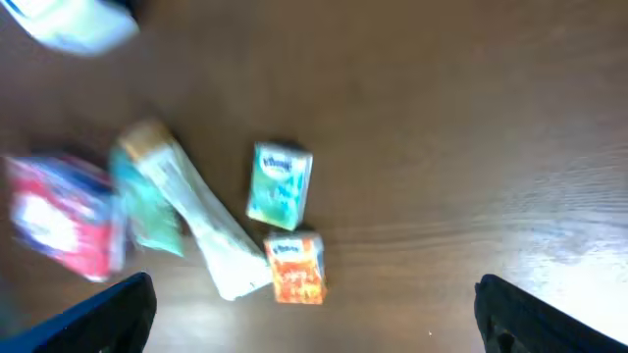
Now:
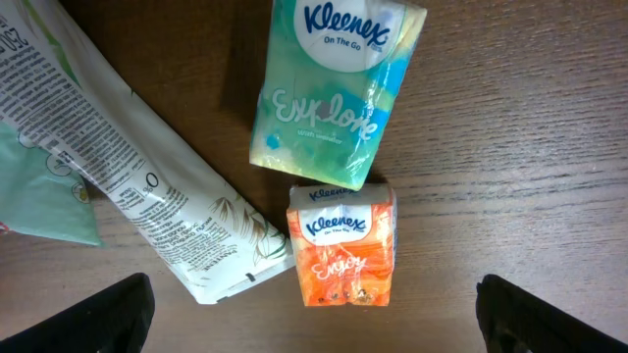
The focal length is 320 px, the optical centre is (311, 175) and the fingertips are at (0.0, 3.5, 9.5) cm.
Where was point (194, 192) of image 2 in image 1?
[225, 229]
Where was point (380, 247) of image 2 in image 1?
[310, 265]
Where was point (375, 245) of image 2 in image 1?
[307, 263]
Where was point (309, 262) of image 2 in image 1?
[276, 270]
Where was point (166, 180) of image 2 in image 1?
[214, 223]
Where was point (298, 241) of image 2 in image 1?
[270, 258]
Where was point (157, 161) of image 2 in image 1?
[211, 214]
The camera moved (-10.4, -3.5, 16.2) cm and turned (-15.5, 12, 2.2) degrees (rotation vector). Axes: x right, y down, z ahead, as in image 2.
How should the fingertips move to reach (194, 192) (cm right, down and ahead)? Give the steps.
In image 1: (225, 229)
Lens distortion: small
Without the rotation = (225, 229) rotated by (15.5, -12, -2.2) degrees = (149, 147)
Disparity in x = 149 - 194 = -45 px
Pixels from centre = 149 - 311 = -162 px
Depth = (focal length × move right - pixels from centre × move ahead) / disparity = (320 × (-10.4) - (-162) × 16.2) / (-45) = (-3328 - (-2624.4)) / (-45) = -703.6 / (-45) = 15.6 cm
Right of the camera = (x - centre x) × depth / focal length = (194 - 311) × 15.6 / 320 = -5.7 cm
Down from the camera = (y - centre y) × depth / focal length = (192 - 175) × 15.6 / 320 = 0.8 cm
Offset = (right, down, depth) - fingertips = (-5.7, 0.8, 15.6) - (0.0, 3.5, 9.5) = (-5.7, -2.7, 6.1) cm
Between the fingers? no
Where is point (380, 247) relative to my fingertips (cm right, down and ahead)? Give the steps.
In image 1: (310, 265)
Lens distortion: small
Without the rotation = (310, 265) rotated by (15.5, -12, -2.2) degrees = (245, 178)
Disparity in x = 245 - 380 = -135 px
Pixels from centre = 245 - 311 = -66 px
Depth = (focal length × move right - pixels from centre × move ahead) / disparity = (320 × (-10.4) - (-66) × 16.2) / (-135) = (-3328 - (-1069.2)) / (-135) = -2258.8 / (-135) = 16.7 cm
Right of the camera = (x - centre x) × depth / focal length = (380 - 311) × 16.7 / 320 = 3.6 cm
Down from the camera = (y - centre y) × depth / focal length = (247 - 175) × 16.7 / 320 = 3.8 cm
Offset = (right, down, depth) - fingertips = (3.6, 3.8, 16.7) - (0.0, 3.5, 9.5) = (3.6, 0.3, 7.2) cm
Between the fingers? no
